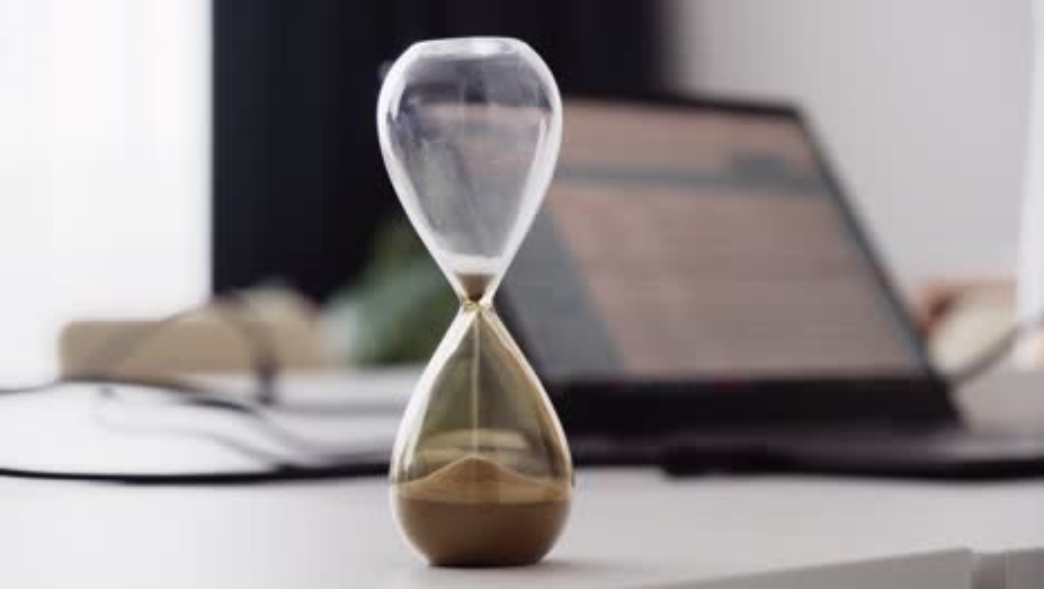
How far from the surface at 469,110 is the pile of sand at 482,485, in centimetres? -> Looks like 11.9 cm.
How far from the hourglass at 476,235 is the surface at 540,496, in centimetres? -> Looks like 8.8 cm.
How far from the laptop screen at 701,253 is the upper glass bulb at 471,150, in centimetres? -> Looks like 59.6 cm.
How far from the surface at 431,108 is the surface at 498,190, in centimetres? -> Looks like 3.4 cm.
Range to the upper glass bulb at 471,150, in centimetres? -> Its depth is about 84.7 cm.
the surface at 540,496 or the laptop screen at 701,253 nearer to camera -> That's the surface at 540,496.
